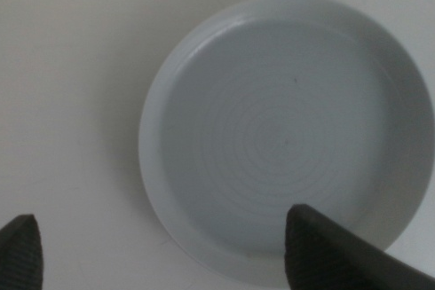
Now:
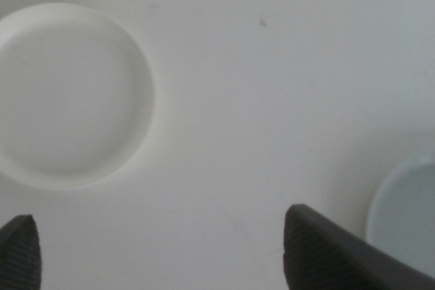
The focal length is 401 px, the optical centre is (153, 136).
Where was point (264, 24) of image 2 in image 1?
out of view
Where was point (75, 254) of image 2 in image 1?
[45, 85]
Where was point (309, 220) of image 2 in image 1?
on the gripper
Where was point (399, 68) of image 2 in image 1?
out of view
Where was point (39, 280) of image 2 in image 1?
on the gripper
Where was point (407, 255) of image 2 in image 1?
out of view
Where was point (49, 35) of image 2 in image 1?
out of view
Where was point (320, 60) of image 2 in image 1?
out of view
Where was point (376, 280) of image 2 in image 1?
on the gripper
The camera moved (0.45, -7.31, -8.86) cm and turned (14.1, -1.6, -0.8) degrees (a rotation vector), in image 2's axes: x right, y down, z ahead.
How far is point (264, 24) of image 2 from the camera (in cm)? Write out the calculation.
Same point in image 1: out of view, so can't triangulate
Estimated depth ≈ 42.2 cm
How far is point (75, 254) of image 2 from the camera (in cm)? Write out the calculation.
Same point in image 1: (45, 85)
Lens distortion: small
With the camera's turn undone = (45, 85) rotated by (-14.1, 1.6, 0.8) degrees = (57, 183)
Disparity in y = 183 - 254 = -71 px
Pixels from centre = 183 - 136 = 47 px
Depth = (focal length × move down - pixels from centre × move ahead) / disparity = (401 × (-7.31) - 47 × (-8.86)) / (-71) = (-2931.31 - (-416.42)) / (-71) = -2514.89 / (-71) = 35.4 cm
